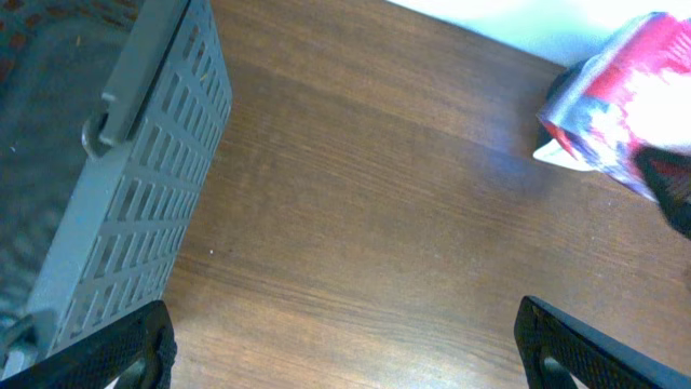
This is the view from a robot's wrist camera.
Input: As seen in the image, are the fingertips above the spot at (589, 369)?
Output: Yes.
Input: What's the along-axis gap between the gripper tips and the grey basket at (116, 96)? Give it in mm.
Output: The grey basket at (116, 96): 100 millimeters.
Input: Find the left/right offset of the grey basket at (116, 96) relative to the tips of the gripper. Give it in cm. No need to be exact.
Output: About 11 centimeters left, I think.
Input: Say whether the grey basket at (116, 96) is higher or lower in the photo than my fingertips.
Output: The grey basket at (116, 96) is higher in the photo.
